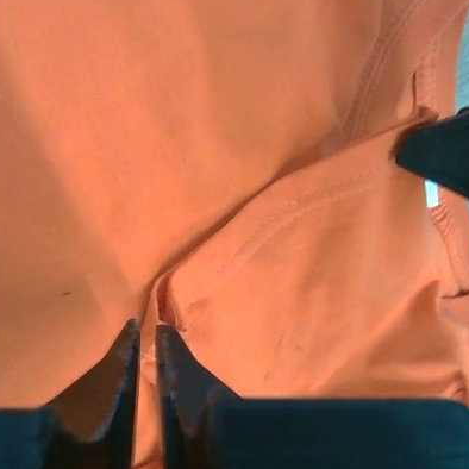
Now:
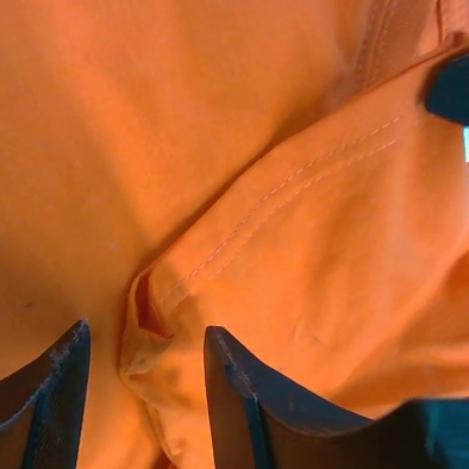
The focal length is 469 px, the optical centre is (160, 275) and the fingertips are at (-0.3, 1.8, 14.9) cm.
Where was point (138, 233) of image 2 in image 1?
[164, 240]
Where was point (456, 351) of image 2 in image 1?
[417, 369]
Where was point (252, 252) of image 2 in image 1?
[254, 267]
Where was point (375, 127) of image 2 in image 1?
[356, 174]
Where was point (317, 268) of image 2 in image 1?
[303, 285]
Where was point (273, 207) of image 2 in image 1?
[272, 231]
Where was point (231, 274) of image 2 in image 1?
[235, 283]
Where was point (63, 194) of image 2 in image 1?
[107, 204]
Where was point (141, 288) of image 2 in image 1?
[161, 288]
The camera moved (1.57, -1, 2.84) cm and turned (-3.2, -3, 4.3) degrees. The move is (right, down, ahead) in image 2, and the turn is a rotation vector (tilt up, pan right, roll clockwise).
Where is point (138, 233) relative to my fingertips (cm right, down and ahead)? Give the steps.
Same point in image 1: (164, 240)
Lens distortion: small
With the camera's turn undone = (164, 240) rotated by (3.2, 3, -4.3) degrees = (185, 212)
Shift in x = 185 − 138 = 47 px
Pixels from centre = 185 − 160 = 25 px
Depth = (focal length × move right − pixels from centre × move ahead) ÷ shift = (469 × 1.57 − 25 × 2.84) ÷ 47 = (736.33 − 71) ÷ 47 = 665.33 ÷ 47 = 14.2 cm
Right of the camera = (x − centre x) × depth ÷ focal length = (138 − 160) × 14.2 ÷ 469 = -0.7 cm
Down from the camera = (y − centre y) × depth ÷ focal length = (233 − 275) × 14.2 ÷ 469 = -1.3 cm
Offset = (right, down, depth) − fingertips = (-0.7, -1.3, 14.2) − (-0.3, 1.8, 14.9) = (-0.4, -3.1, -0.7) cm
Between the fingers? no
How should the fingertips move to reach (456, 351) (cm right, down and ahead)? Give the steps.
Same point in image 1: (417, 369)
Lens distortion: small
With the camera's turn undone = (417, 369) rotated by (3.2, 3, -4.3) degrees = (453, 324)
Shift in y = 324 − 351 = -27 px
Pixels from centre = 324 − 275 = 49 px
Depth = (focal length × move down − pixels from centre × move ahead) ÷ shift = (469 × (-1) − 49 × 2.84) ÷ (-27) = (-469 − 139.16) ÷ (-27) = -608.16 ÷ (-27) = 22.5 cm
Right of the camera ≈ 14.4 cm
Down from the camera ≈ 3.7 cm
Offset = (right, down, depth) − fingertips = (14.4, 3.7, 22.5) − (-0.3, 1.8, 14.9) = (14.7, 1.9, 7.6) cm
Between the fingers? no
